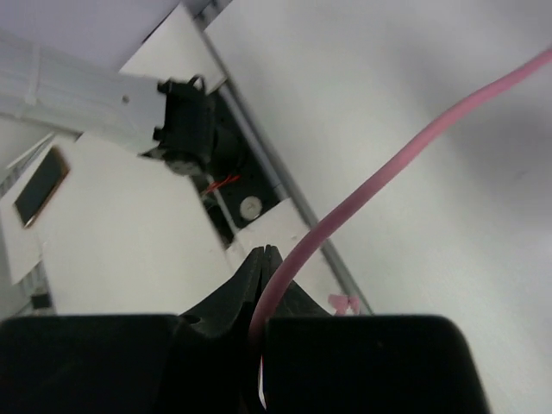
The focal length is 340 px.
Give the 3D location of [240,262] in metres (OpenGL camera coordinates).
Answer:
(-0.049, -0.069, -0.445)

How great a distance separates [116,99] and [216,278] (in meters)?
0.255

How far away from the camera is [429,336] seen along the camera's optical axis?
0.032 metres

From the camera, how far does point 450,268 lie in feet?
1.076

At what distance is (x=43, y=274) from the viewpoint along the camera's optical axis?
0.638 metres

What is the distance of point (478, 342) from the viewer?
0.309 meters

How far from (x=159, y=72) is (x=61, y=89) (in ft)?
1.031

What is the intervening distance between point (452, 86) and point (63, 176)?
65.1 cm

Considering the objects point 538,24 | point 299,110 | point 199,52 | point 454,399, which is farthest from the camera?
point 199,52

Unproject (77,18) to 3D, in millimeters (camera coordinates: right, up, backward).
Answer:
(-297, 283, -500)

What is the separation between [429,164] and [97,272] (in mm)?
534

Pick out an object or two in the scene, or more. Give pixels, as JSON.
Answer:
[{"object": "thin pink cable", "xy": [388, 165]}]

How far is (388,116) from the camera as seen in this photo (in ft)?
1.225

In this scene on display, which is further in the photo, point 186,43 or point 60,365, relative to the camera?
point 186,43

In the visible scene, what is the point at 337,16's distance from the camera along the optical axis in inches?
16.38

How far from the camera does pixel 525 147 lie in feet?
1.018

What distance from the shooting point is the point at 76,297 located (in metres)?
0.588

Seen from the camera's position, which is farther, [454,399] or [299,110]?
[299,110]
